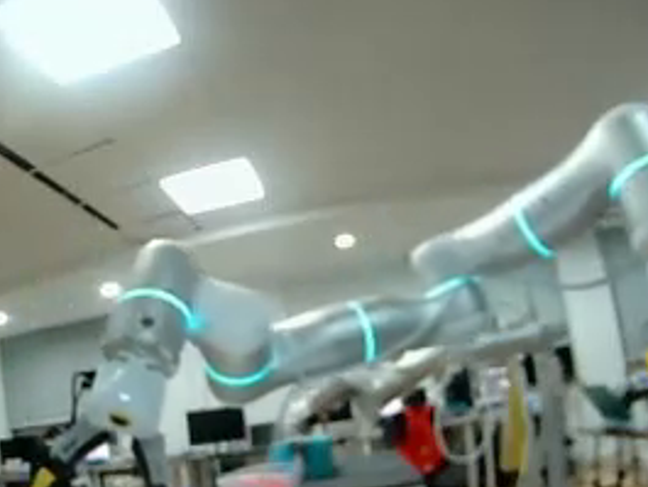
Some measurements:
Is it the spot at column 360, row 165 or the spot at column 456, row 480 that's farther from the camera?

the spot at column 456, row 480

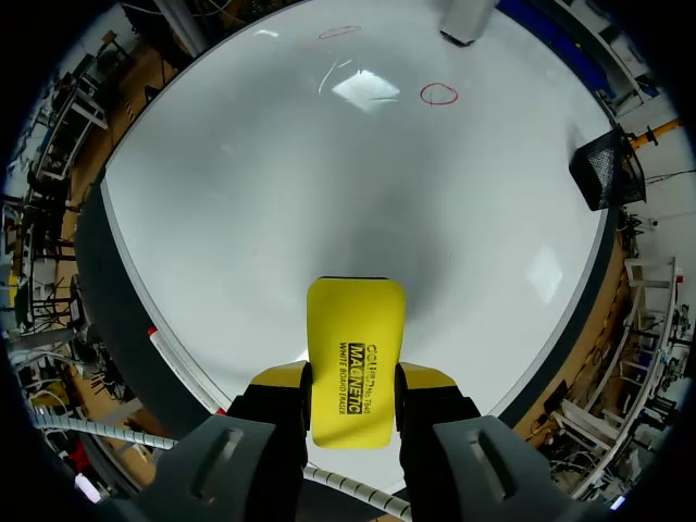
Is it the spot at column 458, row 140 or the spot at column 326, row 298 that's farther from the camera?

the spot at column 458, row 140

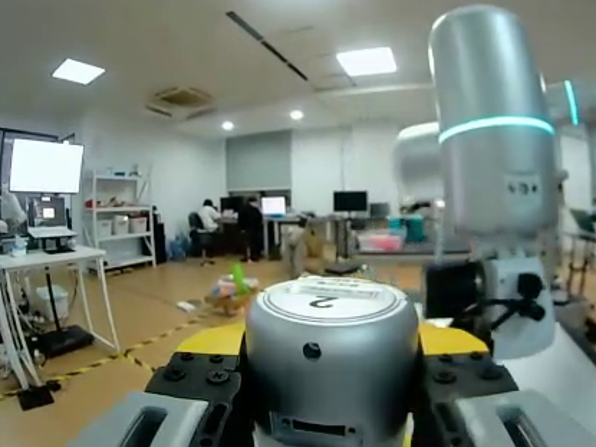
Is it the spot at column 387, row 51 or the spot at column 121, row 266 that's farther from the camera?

the spot at column 121, row 266

